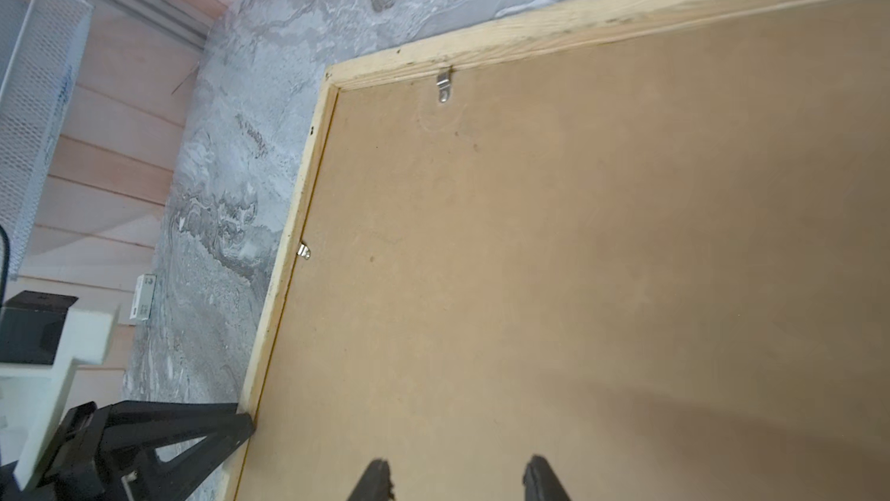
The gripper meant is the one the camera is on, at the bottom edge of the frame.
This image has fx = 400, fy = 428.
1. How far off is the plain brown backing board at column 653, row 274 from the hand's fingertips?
9.2 cm
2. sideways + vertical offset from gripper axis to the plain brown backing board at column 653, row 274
6.9 cm right, then 2.0 cm up
